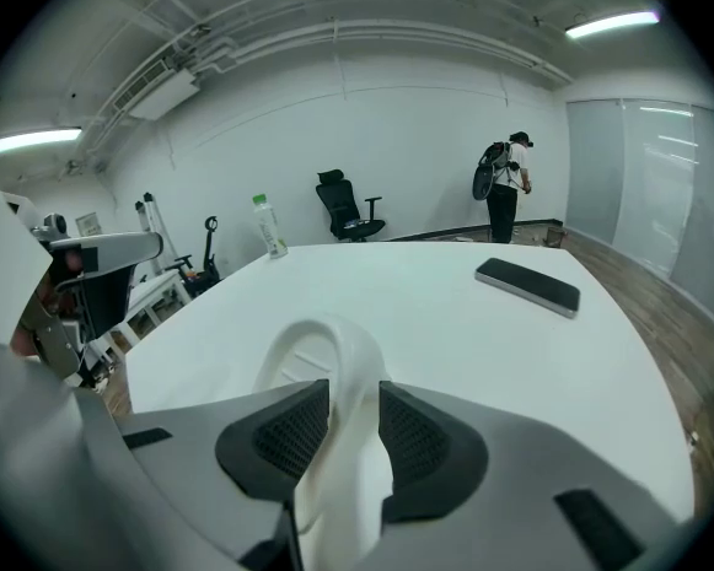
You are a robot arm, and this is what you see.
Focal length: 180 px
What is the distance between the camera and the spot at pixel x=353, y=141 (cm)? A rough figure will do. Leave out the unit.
204

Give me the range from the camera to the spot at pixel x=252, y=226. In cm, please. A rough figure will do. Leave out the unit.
243

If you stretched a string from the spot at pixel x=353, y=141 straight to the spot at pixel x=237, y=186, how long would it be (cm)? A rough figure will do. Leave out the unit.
167

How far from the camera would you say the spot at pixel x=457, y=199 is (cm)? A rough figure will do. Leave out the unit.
252

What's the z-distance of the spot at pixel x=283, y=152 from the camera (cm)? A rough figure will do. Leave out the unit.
201

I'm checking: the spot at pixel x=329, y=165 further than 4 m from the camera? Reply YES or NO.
NO

